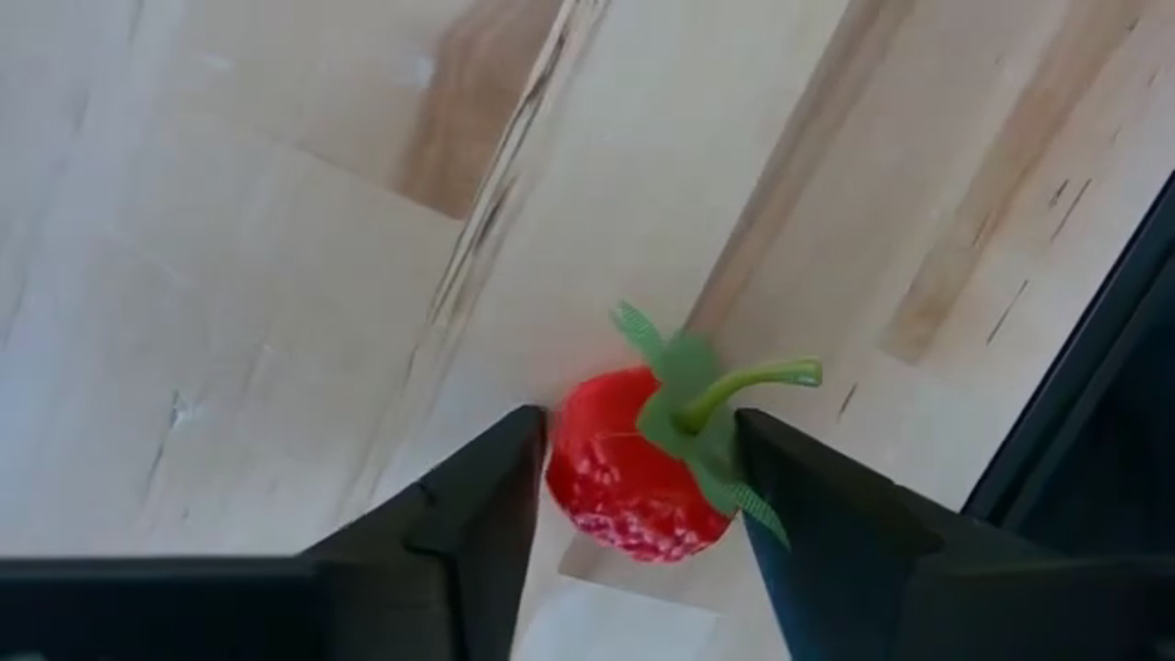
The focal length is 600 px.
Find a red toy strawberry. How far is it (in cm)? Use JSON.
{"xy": [647, 485], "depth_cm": 8.8}
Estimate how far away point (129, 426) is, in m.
0.084
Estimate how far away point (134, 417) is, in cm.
8.4
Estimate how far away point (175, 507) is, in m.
0.089
